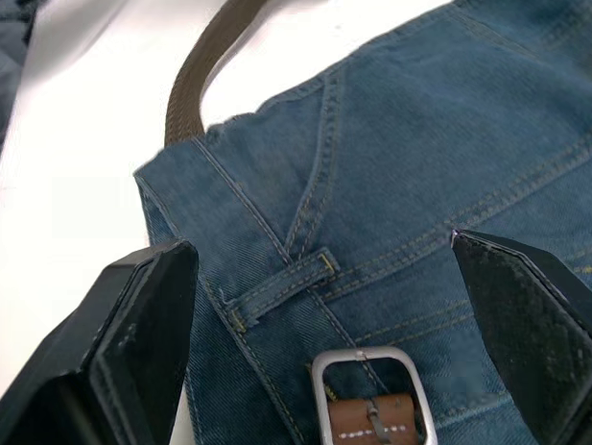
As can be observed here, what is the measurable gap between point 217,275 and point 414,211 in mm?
102

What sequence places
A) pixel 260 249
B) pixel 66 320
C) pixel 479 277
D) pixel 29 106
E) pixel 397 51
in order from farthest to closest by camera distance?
pixel 29 106, pixel 397 51, pixel 260 249, pixel 479 277, pixel 66 320

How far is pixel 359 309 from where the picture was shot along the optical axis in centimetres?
16.7

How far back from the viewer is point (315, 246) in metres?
0.18

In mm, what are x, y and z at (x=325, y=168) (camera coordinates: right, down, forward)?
(16, -29, 206)

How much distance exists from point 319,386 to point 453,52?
22.5cm

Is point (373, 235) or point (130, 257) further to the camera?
point (373, 235)

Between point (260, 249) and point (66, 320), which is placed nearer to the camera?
point (66, 320)

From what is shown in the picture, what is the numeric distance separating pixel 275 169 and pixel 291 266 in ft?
0.19

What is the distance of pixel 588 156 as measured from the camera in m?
0.20

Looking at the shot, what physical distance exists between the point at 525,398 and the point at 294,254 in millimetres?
118

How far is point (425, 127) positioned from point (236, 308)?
0.14m

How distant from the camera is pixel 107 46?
1.135 feet

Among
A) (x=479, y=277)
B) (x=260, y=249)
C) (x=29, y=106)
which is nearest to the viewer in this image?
(x=479, y=277)

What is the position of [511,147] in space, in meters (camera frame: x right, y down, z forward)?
(0.118, -0.041, 0.205)

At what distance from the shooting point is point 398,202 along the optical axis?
0.638 ft

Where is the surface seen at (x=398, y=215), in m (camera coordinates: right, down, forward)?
(0.052, -0.003, 0.190)

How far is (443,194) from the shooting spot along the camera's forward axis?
19.4 cm

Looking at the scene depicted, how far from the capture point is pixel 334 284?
0.17 m

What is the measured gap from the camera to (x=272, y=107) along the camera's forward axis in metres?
0.23

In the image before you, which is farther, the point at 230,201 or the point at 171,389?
the point at 230,201

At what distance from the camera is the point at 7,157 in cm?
29.1

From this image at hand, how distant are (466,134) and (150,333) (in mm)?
203
